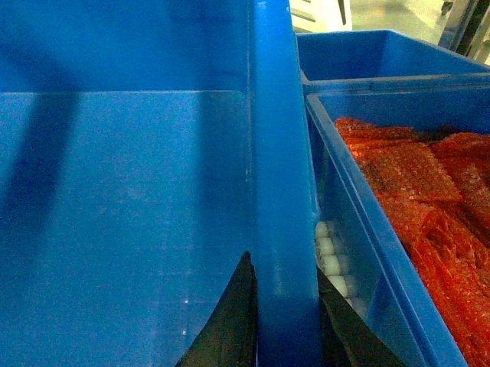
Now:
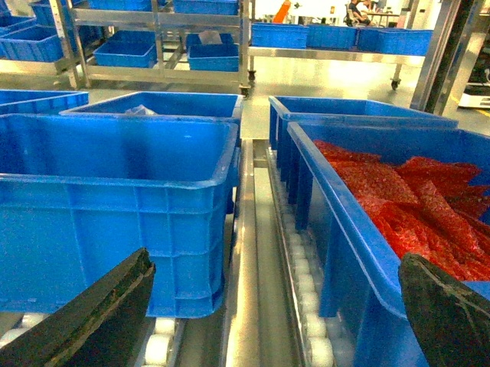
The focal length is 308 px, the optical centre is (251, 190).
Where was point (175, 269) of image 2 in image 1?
hidden
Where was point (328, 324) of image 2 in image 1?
hidden
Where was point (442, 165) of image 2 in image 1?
[484, 140]
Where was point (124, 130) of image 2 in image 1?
hidden
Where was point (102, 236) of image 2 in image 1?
hidden
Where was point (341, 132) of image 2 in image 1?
[367, 102]
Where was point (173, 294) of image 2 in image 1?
hidden
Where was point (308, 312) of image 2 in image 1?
hidden
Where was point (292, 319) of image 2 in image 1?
hidden
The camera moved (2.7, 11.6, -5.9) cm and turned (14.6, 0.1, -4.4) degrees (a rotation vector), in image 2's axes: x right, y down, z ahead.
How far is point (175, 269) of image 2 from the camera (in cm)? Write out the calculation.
Match in image 1: hidden, so can't triangulate
Estimated depth ≈ 31.6 cm
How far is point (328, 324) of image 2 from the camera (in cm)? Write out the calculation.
Match in image 1: hidden, so can't triangulate
Estimated depth ≈ 33.9 cm
